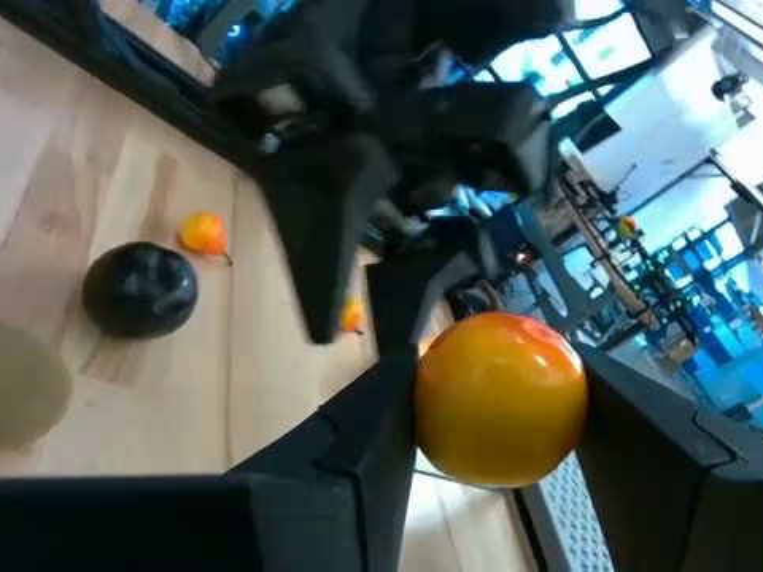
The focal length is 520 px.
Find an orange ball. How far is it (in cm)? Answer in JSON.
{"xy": [501, 396], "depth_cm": 8.5}
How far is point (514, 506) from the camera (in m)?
0.554
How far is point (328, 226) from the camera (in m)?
0.201
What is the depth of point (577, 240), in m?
3.892
